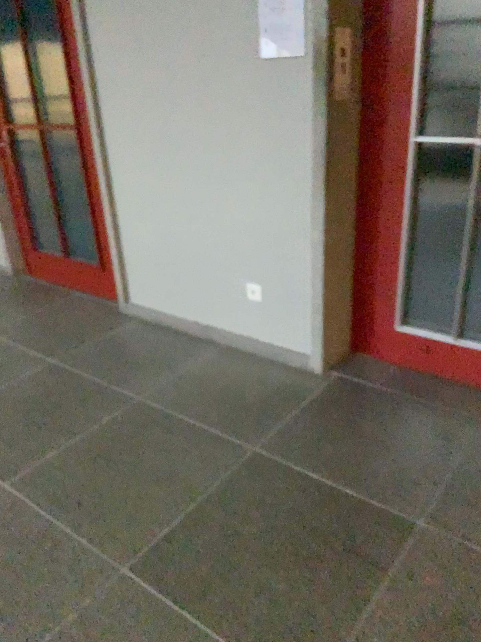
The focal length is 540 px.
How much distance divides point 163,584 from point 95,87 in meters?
2.51

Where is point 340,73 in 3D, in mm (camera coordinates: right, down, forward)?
(402, -957, 2146)

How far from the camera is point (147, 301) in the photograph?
10.9 ft

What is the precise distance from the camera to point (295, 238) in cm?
249

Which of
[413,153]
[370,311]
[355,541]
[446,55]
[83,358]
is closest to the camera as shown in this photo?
[355,541]

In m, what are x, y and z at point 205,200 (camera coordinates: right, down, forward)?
(-0.17, -0.58, 2.76)

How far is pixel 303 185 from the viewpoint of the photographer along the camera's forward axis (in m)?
2.36

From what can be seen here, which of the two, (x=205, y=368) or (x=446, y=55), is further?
(x=205, y=368)

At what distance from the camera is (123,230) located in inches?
128

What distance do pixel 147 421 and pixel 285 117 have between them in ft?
4.72

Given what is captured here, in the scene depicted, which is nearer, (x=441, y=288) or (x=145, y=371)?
(x=441, y=288)

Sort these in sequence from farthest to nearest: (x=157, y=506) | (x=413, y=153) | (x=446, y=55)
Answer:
(x=413, y=153) > (x=446, y=55) > (x=157, y=506)

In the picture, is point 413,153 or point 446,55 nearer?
point 446,55

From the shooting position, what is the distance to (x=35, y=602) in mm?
1584

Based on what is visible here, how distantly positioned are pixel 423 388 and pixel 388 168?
1.01 m

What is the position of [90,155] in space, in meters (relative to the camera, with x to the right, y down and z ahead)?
(-0.88, -0.93, 3.18)

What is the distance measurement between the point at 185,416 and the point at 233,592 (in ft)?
3.03

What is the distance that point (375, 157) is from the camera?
238 cm

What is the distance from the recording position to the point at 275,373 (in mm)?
2697

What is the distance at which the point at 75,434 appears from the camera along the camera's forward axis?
2.31 m

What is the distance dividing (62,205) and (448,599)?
317 cm

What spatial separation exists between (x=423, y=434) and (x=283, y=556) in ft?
2.76

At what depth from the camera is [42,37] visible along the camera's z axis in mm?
3646
